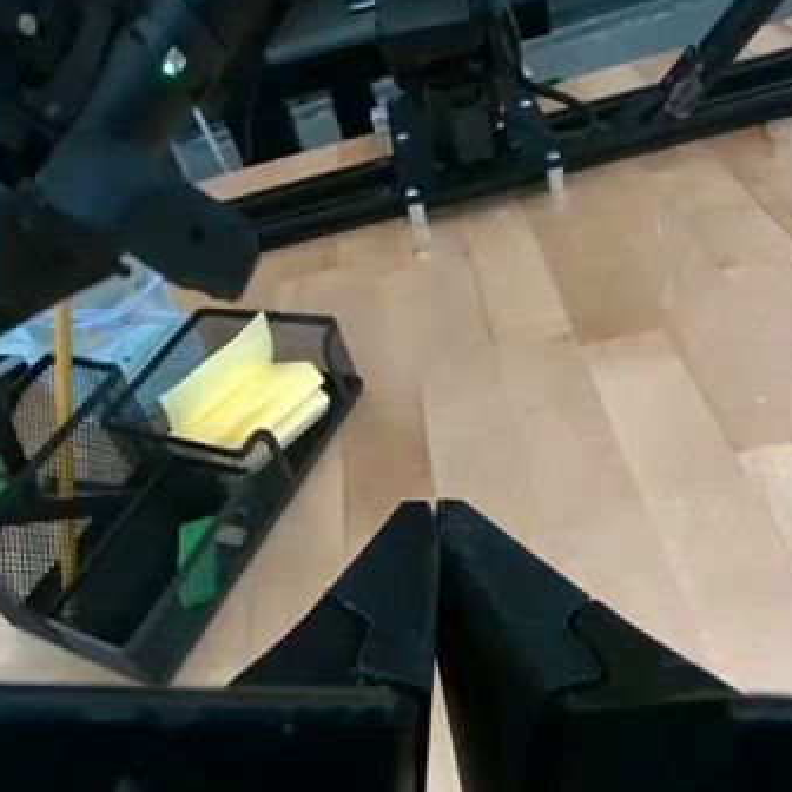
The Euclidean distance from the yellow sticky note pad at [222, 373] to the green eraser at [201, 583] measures 11 centimetres.
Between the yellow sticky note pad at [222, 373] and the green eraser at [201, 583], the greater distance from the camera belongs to the yellow sticky note pad.
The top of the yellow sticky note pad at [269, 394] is 5 centimetres above the table.
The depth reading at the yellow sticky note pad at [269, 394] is 41 centimetres.
